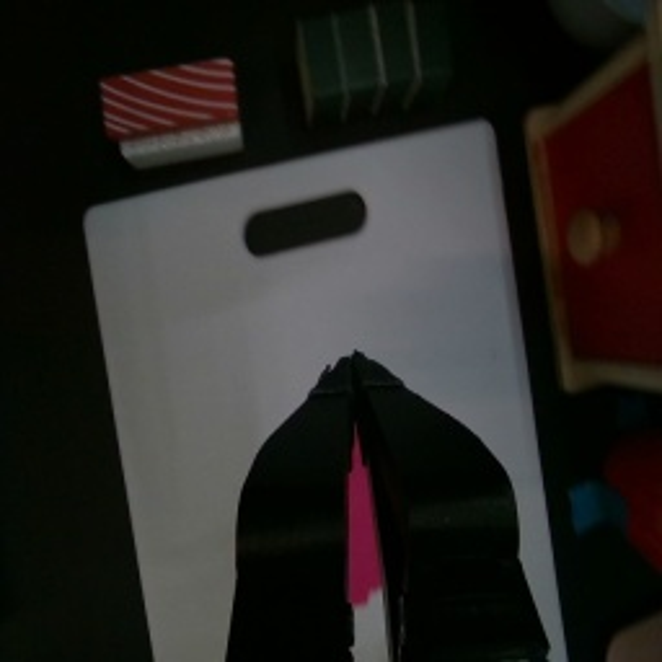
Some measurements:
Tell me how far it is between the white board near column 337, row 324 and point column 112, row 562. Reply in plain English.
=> About 18.0 centimeters.
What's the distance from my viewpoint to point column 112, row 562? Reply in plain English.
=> Roughly 24.9 centimeters.
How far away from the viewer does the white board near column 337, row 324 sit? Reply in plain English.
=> Around 26.7 centimeters.
